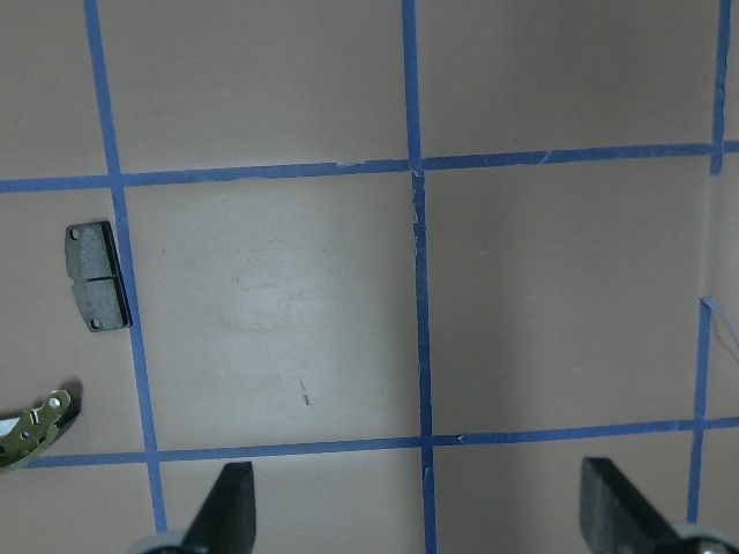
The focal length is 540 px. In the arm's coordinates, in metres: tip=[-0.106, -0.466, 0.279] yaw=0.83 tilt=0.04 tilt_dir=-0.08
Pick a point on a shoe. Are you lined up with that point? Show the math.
Shoe: pixel (35, 423)
Where the gripper would land: (382, 298)
Error right in the picture ≈ -0.290 m
Error up in the picture ≈ -0.095 m
Picture right, in the arm's axes = (cos(yaw), sin(yaw)) = (cos(0.83), sin(0.83)) = (0.675, 0.738)
Picture up, in the arm's axes = (-sin(yaw), cos(yaw)) = (-0.738, 0.675)
Move = error right × picture right + error up × picture up = -0.290 × (0.675, 0.738) + (-0.095) × (-0.738, 0.675) = (-0.126, -0.278) m
New position = tip + move = (-0.106, -0.466) + (-0.126, -0.278) = (-0.232, -0.744) m
Distance to move = √((-0.126)² + (-0.278)²) = 0.305 m
Lined up (within 0.02 m)? 0.305 ≥ 0.02, so no
